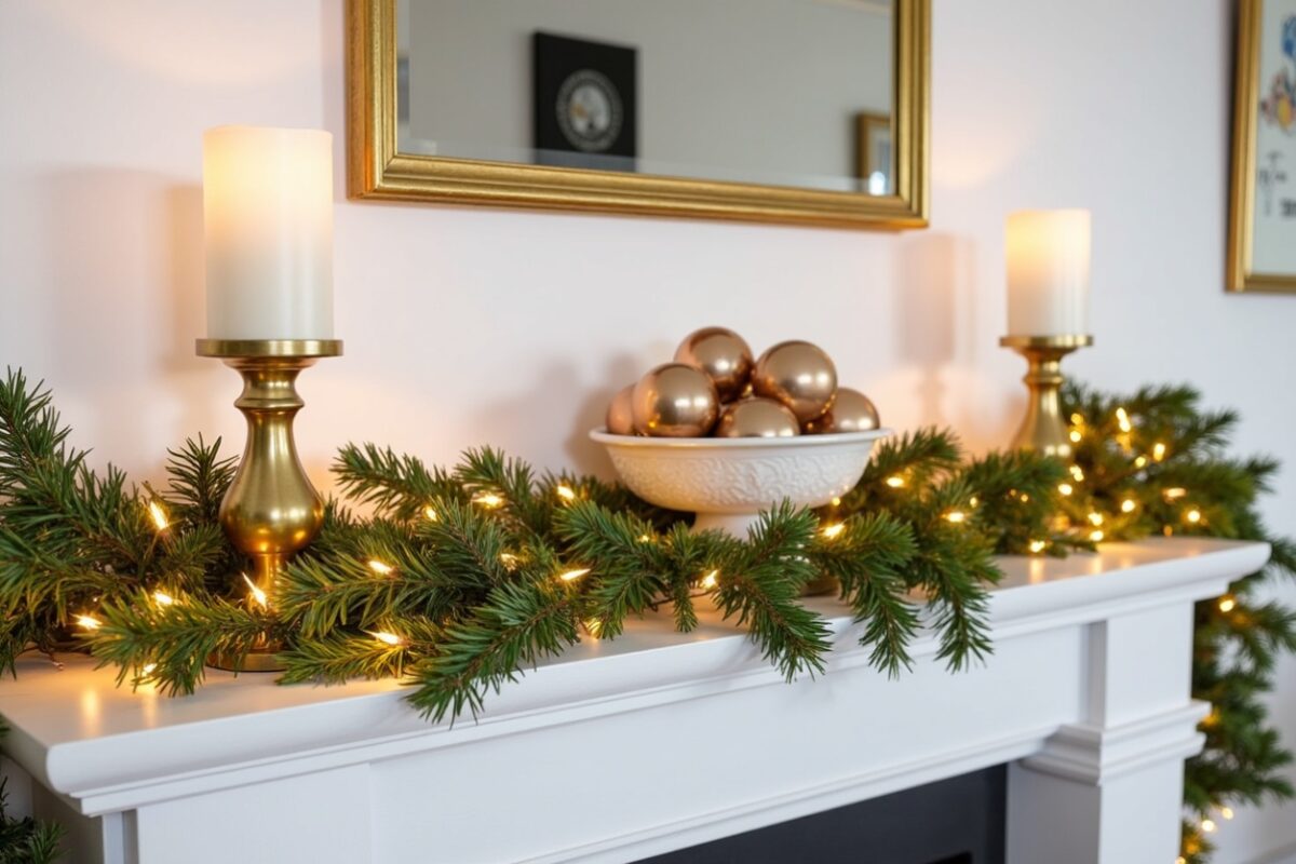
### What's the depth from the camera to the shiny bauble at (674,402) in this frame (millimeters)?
1535mm

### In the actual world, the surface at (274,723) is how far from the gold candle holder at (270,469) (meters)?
0.222m

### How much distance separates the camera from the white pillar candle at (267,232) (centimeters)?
135.6cm

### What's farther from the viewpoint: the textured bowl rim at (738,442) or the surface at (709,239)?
The surface at (709,239)

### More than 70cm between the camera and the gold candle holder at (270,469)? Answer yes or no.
Yes

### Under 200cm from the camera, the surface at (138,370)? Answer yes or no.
Yes

